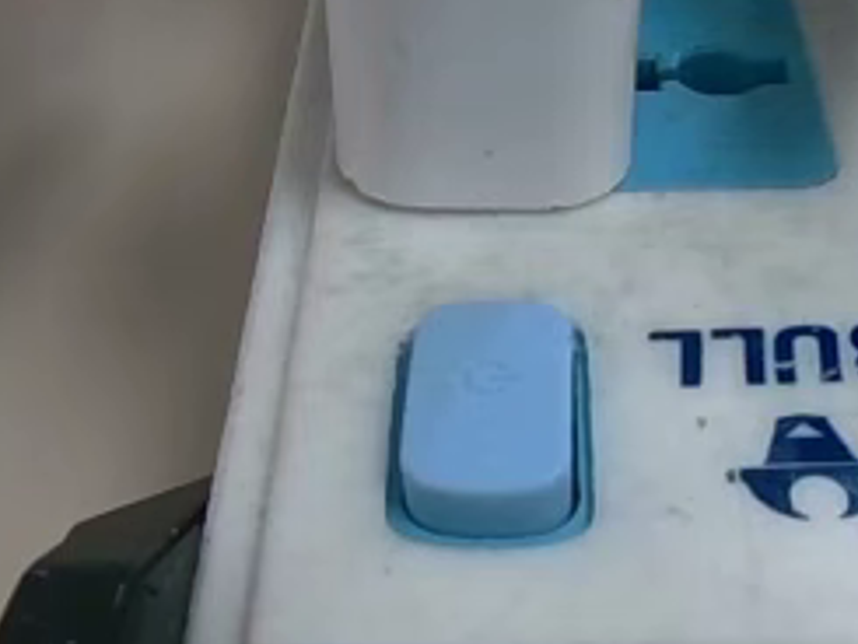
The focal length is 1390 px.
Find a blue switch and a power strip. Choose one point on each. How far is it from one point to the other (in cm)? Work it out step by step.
Blue switch: pixel (492, 460), depth ≈ 8.5 cm
Power strip: pixel (821, 600), depth ≈ 8.1 cm
Gap across the image ≈ 2.1 cm
Depth gap = 8.5 - 8.1 = 0.4 cm
Distance = √(gap across the image² + depth gap²) = √(2.1² + 0.4²) = 2.1 cm
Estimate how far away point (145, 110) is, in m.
0.165
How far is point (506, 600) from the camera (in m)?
0.081
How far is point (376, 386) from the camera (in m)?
0.094
